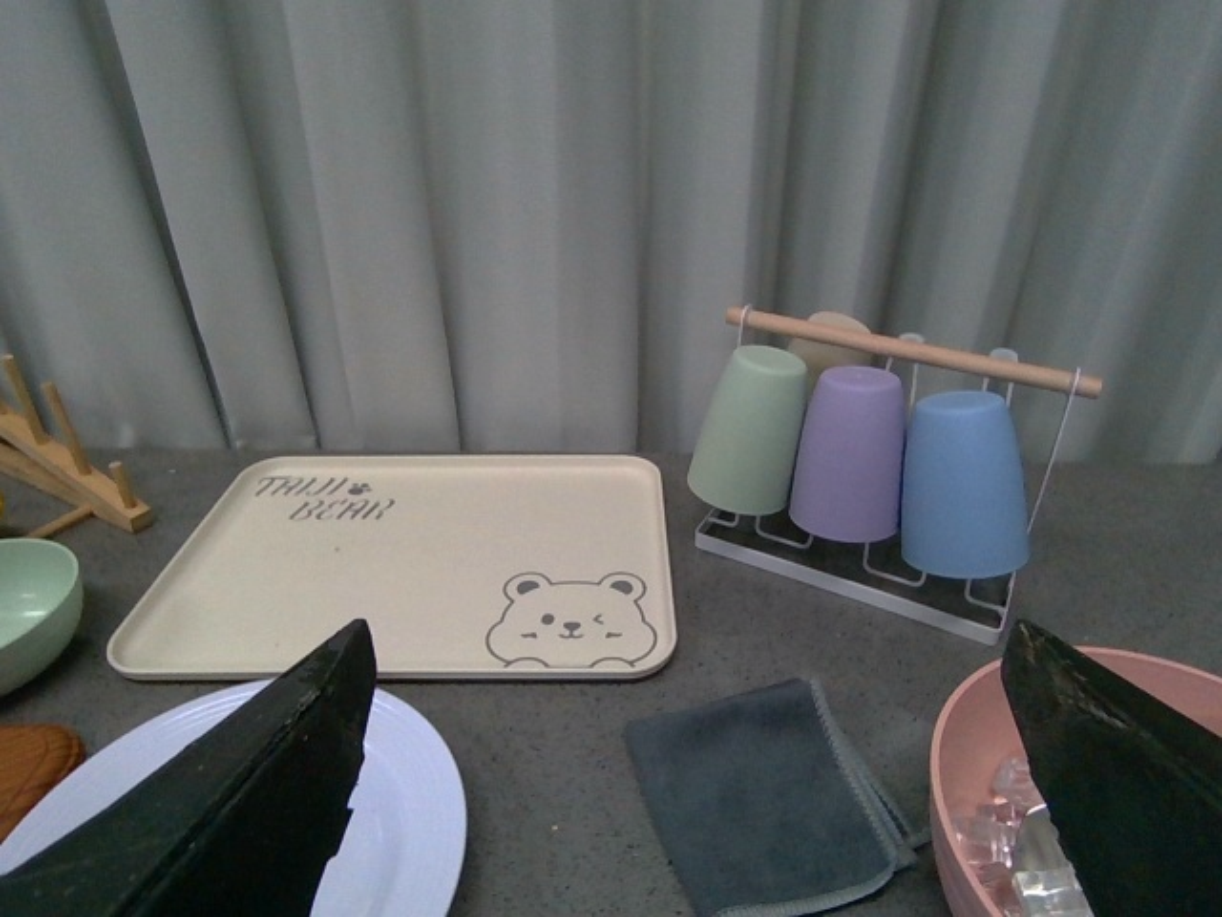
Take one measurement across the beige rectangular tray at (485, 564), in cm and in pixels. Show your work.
Real size ≈ 39.6 cm
Opposite edges: (167, 568), (669, 568)
Size in the image = 669 − 167 = 502 px
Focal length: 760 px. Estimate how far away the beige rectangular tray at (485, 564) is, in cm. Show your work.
Depth = focal length × real size ÷ size in the image = 760 × 39.6 ÷ 502 = 60.0 cm
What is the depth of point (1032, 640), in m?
0.095
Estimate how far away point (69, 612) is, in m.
0.504
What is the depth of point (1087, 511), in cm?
67.6
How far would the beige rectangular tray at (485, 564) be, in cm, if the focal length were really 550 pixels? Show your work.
Depth = focal length × real size ÷ size in the image = 550 × 39.6 ÷ 502 = 43.4 cm
